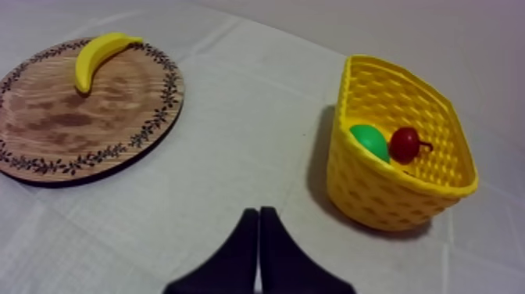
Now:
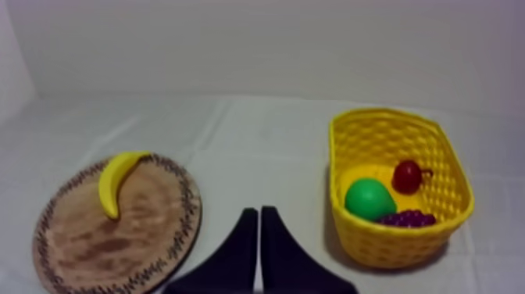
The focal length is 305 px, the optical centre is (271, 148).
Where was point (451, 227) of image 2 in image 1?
[454, 197]
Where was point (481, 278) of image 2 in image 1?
[456, 271]
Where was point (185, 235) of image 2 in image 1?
[156, 126]
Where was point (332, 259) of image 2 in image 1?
[311, 198]
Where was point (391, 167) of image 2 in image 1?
[389, 132]
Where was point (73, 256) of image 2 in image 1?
[25, 122]
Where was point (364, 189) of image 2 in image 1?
[365, 135]
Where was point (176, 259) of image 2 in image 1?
[139, 147]
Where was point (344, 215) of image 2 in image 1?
[351, 141]
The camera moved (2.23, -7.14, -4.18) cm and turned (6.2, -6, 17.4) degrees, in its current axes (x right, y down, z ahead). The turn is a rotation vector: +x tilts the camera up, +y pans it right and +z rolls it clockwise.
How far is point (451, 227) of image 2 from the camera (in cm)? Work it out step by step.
In image 1: (454, 197)
Lens distortion: too large to triangulate
Estimated depth ≈ 27.3 cm
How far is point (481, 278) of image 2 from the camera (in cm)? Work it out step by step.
In image 1: (456, 271)
Lens distortion: too large to triangulate
Estimated depth ≈ 31.3 cm
